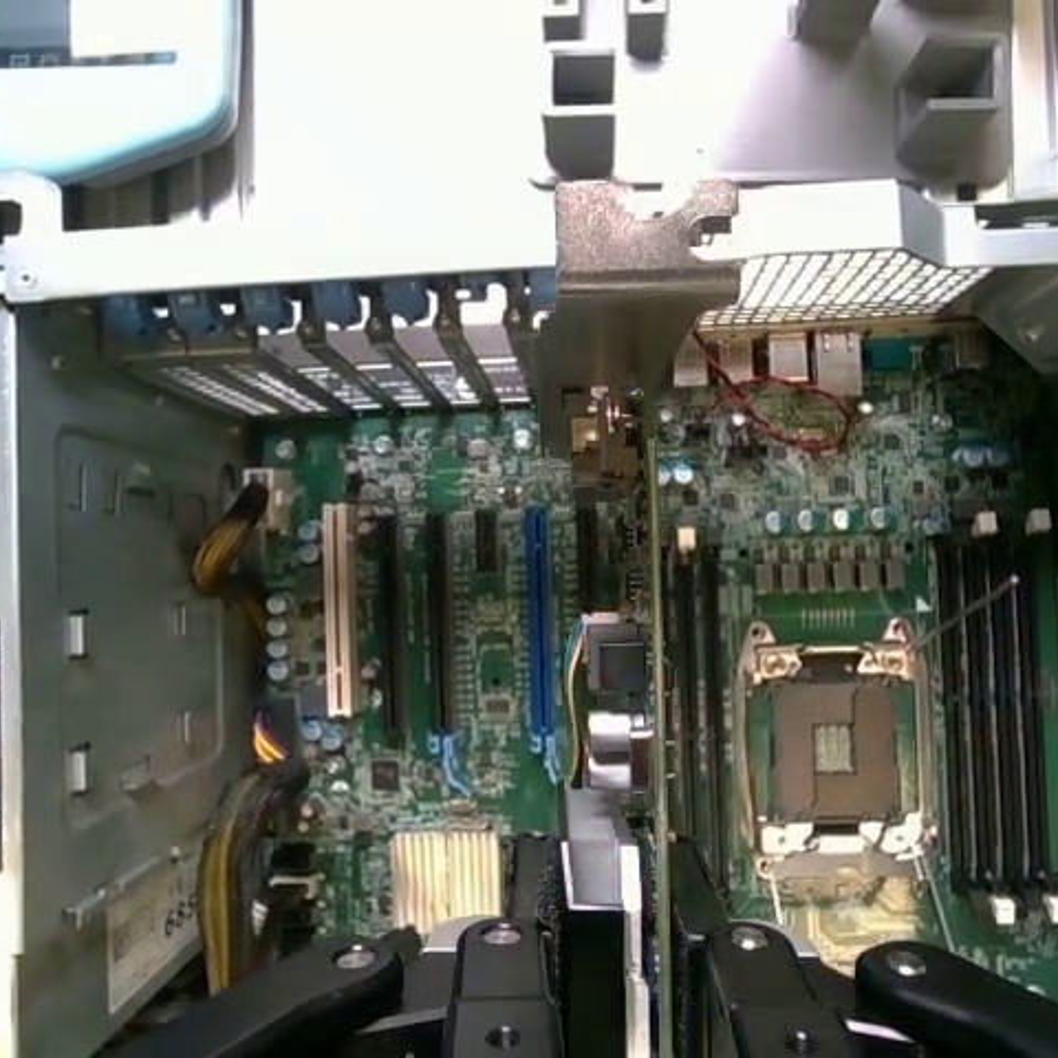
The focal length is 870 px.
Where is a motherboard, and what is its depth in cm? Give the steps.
Position in the image: (854, 600)
Edge pixels: (264, 686), (1057, 664)
Span in pixels = √((1057 − 264)² + (686 − 664)²) = 793 px
True span ≈ 32.3 cm
Depth = focal length × true span / span in pixels = 870 × 32.3 / 793 = 35.4 cm
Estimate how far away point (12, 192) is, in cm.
25.8
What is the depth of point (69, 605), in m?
0.242
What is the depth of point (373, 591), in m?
0.363
